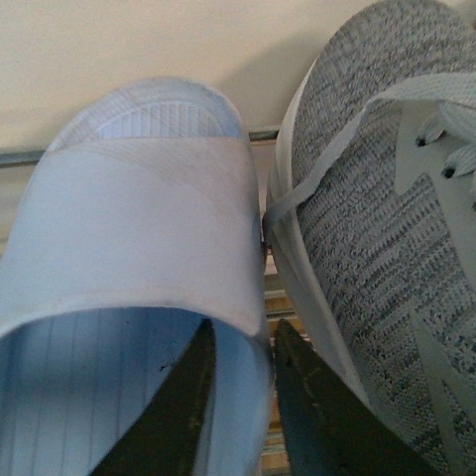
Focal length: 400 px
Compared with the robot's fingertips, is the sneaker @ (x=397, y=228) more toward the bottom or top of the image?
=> The sneaker @ (x=397, y=228) is nearer the top of the image than the robot's fingertips.
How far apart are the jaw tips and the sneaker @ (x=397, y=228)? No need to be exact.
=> 5 centimeters in a straight line.
